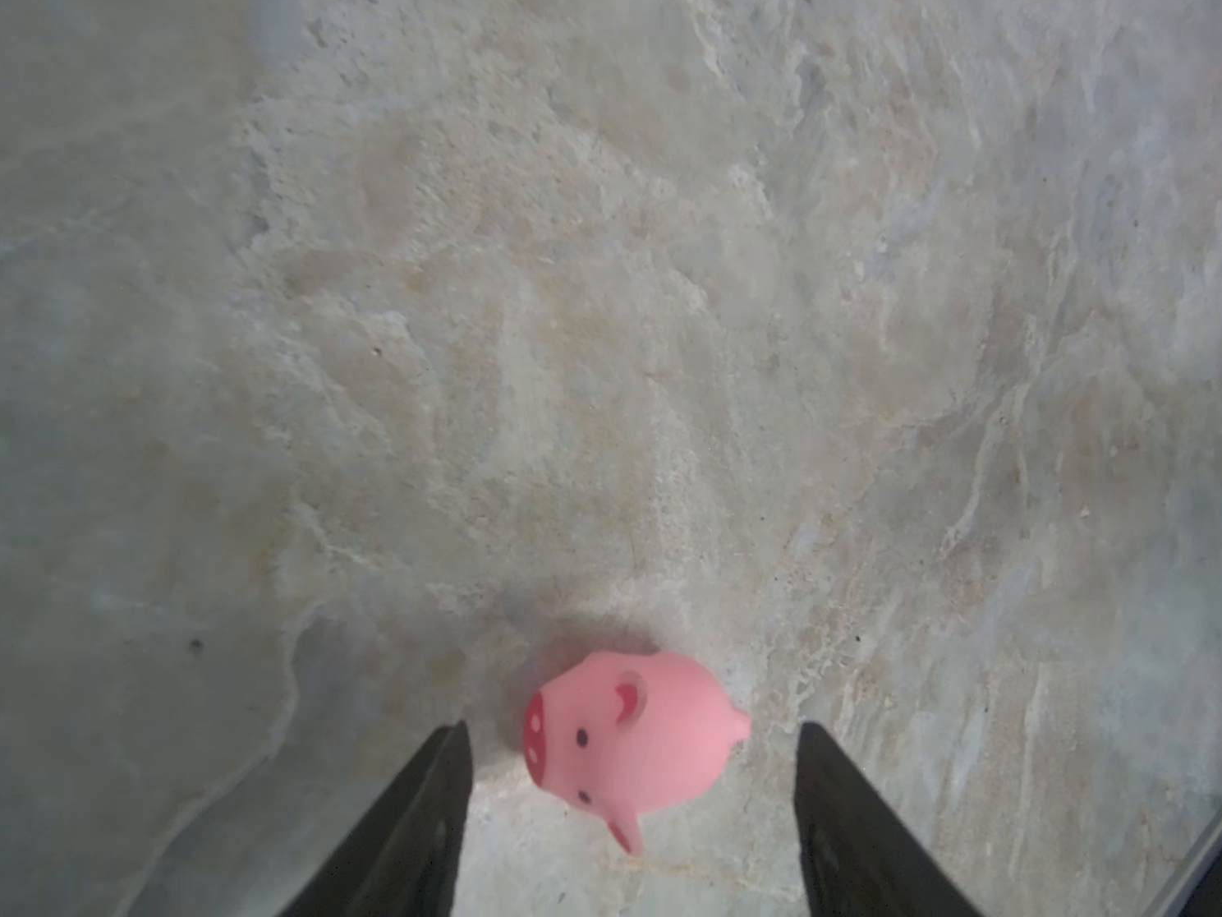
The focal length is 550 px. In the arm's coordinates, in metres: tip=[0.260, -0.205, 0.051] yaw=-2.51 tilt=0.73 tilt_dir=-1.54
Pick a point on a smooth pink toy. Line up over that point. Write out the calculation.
Smooth pink toy: pixel (634, 726)
Going straight down, the gripper lands at: (571, 708)
Gap right in the image ≈ 0.011 m
Gap up in the image ≈ -0.003 m
Image right, in the arm's axes = (cos(yaw), sin(yaw)) = (cos(-2.51), sin(-2.51)) = (-0.807, -0.590)
Image up, in the arm's axes = (-sin(yaw), cos(yaw)) = (0.590, -0.807)
Move = gap right × image right + gap up × image up = 0.011 × (-0.807, -0.590) + (-0.003) × (0.590, -0.807) = (-0.011, -0.004) m
Target = tip + move = (0.260, -0.205) + (-0.011, -0.004) = (0.249, -0.209) m
Length of the move = √((-0.011)² + (-0.004)²) = 0.012 m
Already lined up (within 0.02 m)? 0.012 < 0.02, so yes
